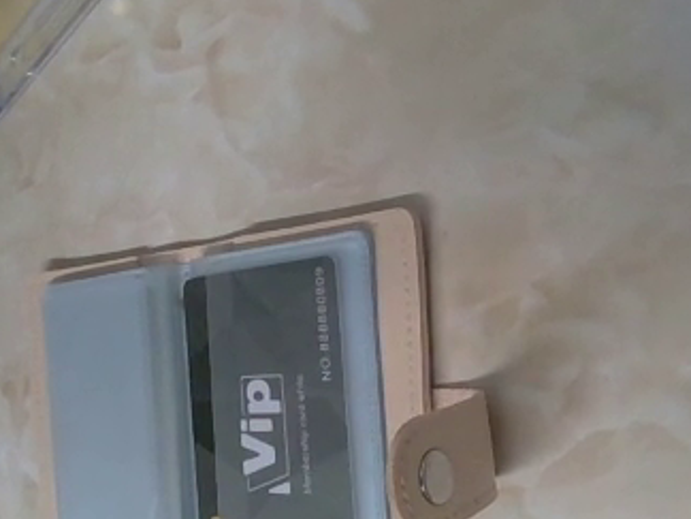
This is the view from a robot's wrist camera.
From where the picture was taken, the surface at [574, 406] is about 17cm away.
Measured from the camera, the surface at [344, 468] is 19cm away.
The soft matte card holder at [107, 430] sits 25cm from the camera.
In this image, the depth of the surface at [604, 291] is roughly 17cm.
Looking through the camera, the surface at [681, 370] is about 16cm away.
The camera is separated from the surface at [419, 82] by 20cm.
